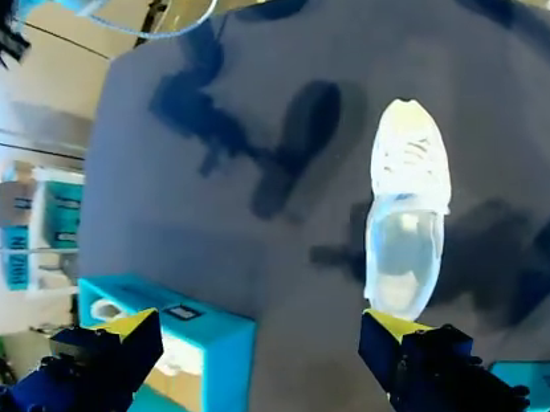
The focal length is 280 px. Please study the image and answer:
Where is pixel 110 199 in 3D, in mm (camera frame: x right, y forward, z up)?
(-439, 660, 18)

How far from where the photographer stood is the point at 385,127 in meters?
0.328

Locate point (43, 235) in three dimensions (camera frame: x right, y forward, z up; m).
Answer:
(-1.466, 1.322, -0.184)

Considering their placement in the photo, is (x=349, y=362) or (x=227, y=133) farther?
(x=227, y=133)

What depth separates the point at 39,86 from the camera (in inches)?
49.27

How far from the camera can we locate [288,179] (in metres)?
0.446

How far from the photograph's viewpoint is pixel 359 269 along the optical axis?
0.387 metres

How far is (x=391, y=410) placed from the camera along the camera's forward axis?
0.336 metres

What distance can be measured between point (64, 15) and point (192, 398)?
2.277 meters

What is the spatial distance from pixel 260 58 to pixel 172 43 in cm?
30.3

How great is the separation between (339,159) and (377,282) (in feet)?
0.640

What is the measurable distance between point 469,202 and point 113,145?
82.0cm

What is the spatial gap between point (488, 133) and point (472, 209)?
0.118 m

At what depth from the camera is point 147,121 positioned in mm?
613

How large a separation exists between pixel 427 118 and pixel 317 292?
0.294 meters

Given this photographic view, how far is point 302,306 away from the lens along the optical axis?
419mm

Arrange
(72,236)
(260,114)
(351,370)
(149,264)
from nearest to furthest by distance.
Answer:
1. (351,370)
2. (260,114)
3. (149,264)
4. (72,236)

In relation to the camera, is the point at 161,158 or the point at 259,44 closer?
the point at 259,44

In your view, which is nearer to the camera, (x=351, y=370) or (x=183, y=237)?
(x=351, y=370)

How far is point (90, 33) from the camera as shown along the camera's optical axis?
1434 millimetres

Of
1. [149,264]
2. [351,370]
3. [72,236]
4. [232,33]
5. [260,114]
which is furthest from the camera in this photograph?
[72,236]

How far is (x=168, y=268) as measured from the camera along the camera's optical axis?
21.46 inches

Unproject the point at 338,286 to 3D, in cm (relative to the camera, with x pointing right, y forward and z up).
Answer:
(9.5, 39.8, -12.0)
